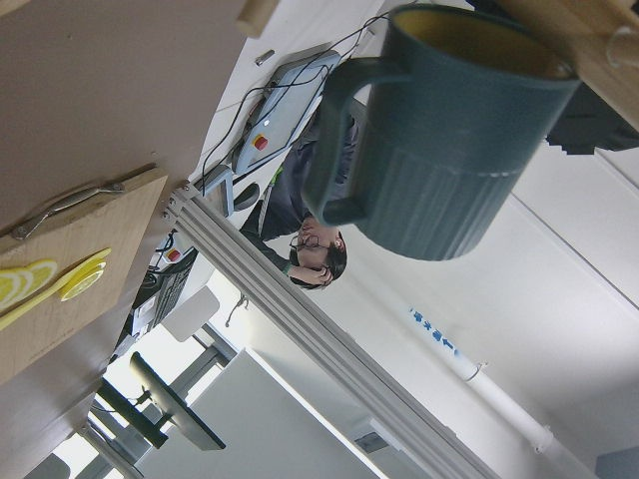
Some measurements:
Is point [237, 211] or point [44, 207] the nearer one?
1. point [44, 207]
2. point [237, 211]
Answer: 1. point [44, 207]
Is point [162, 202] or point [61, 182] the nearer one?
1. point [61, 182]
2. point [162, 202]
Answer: 1. point [61, 182]
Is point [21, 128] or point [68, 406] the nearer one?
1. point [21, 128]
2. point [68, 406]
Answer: 1. point [21, 128]
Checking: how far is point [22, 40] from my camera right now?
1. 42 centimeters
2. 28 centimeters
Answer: 2. 28 centimeters
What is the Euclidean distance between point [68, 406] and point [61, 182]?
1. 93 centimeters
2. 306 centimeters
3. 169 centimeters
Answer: 1. 93 centimeters
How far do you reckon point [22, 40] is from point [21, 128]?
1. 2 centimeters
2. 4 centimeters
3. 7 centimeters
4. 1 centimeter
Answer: 3. 7 centimeters
